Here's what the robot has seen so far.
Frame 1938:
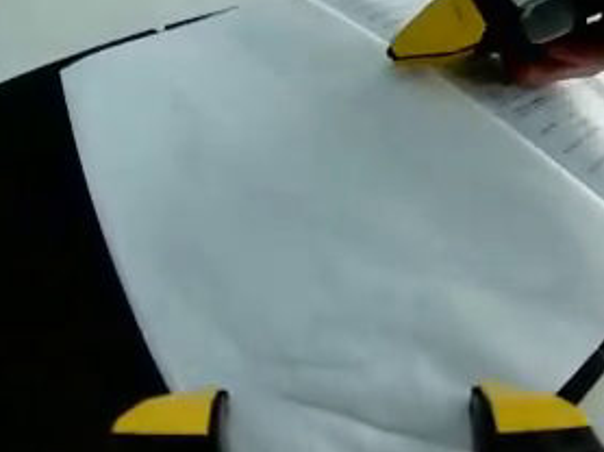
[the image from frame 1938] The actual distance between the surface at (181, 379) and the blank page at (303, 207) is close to 80 millimetres.
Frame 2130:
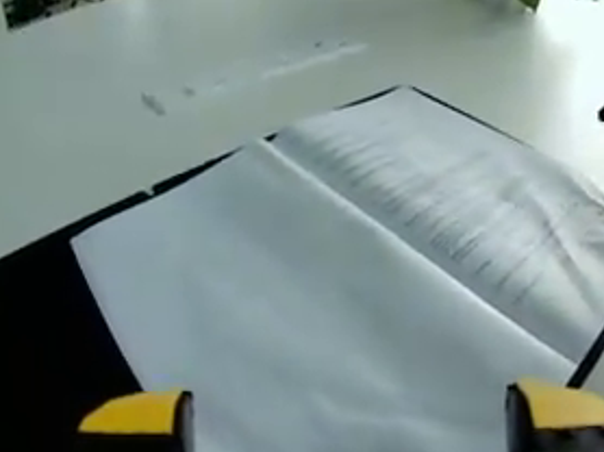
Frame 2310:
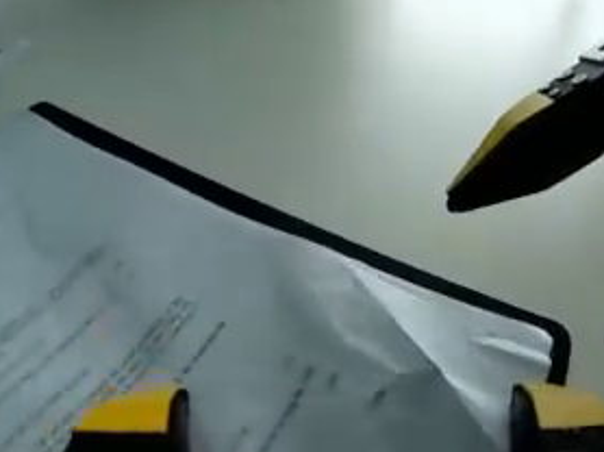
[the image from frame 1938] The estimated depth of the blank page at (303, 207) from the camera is 178 millimetres.
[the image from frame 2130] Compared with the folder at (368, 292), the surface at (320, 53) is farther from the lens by 293 millimetres.
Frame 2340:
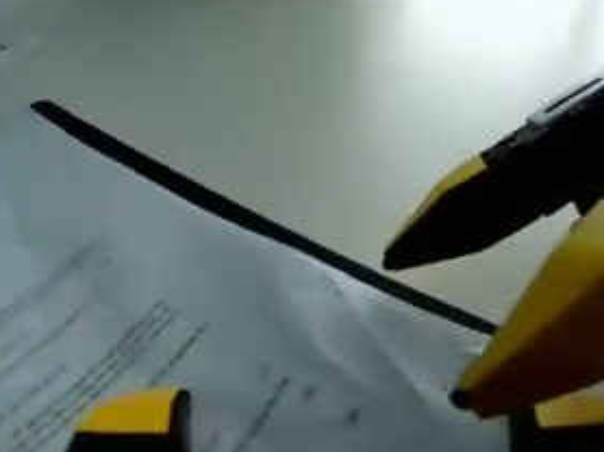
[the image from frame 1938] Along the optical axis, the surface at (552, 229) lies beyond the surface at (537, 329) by 26 millimetres.
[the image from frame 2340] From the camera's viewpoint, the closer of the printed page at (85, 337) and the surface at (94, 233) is the printed page at (85, 337).
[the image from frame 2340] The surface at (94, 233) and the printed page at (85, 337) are 52 millimetres apart.
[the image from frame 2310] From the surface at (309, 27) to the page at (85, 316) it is 290 millimetres.
